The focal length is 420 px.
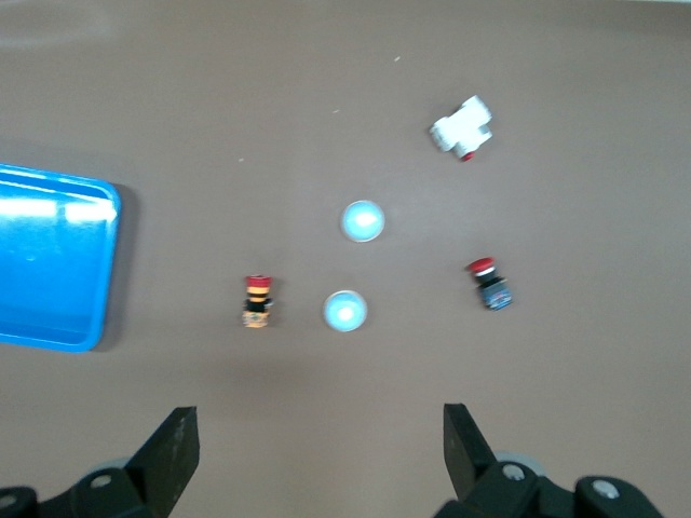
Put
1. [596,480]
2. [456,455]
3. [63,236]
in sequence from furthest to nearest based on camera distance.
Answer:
[63,236]
[456,455]
[596,480]

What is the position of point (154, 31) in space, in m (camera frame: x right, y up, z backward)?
(-0.301, 0.358, -0.646)

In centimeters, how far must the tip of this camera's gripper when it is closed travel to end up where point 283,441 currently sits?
56.0

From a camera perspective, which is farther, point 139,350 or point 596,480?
point 139,350

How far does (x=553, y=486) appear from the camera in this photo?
0.343ft

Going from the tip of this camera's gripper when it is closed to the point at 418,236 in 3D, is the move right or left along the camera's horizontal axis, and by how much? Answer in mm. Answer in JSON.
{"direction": "right", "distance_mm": 123}

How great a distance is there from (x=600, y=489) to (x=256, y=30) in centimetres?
72.1

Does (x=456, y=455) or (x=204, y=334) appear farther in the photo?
(x=204, y=334)

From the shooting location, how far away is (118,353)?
0.656 m

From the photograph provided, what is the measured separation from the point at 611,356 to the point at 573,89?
0.438 m

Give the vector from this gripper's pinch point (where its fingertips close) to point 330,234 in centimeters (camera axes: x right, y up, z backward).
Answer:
(-1.6, 10.1, -49.7)

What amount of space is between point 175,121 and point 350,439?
576 millimetres

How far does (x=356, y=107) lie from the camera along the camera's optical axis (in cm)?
65.7

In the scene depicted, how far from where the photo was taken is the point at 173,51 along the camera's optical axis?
25.50 inches

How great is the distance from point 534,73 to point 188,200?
23.05 inches

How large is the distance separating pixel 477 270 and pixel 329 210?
24.7 centimetres

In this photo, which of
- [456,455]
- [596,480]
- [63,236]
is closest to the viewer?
[596,480]

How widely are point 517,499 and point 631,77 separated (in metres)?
0.789

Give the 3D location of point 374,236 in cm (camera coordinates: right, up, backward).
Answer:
(4.0, 3.7, -64.3)

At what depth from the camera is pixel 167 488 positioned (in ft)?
0.410

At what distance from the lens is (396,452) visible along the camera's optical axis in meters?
0.671

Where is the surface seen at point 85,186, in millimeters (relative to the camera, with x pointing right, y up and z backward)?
(-387, 110, -612)

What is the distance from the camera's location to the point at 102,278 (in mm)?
621

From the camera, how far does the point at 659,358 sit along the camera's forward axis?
67.8 centimetres

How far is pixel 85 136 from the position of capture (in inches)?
25.48

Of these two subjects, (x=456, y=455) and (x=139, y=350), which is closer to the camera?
(x=456, y=455)

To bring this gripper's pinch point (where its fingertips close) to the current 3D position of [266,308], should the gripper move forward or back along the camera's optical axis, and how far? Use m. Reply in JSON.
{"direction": "forward", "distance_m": 0.472}
